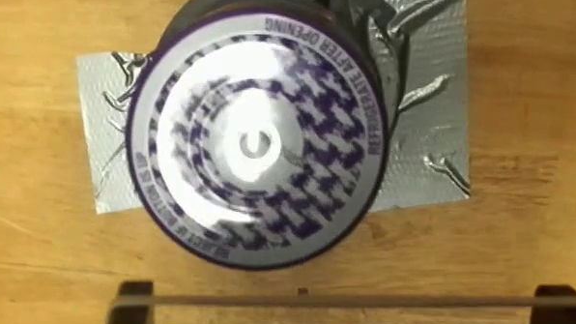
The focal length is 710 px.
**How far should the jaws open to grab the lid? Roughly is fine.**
6 centimetres.

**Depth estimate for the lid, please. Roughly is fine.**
17 centimetres.

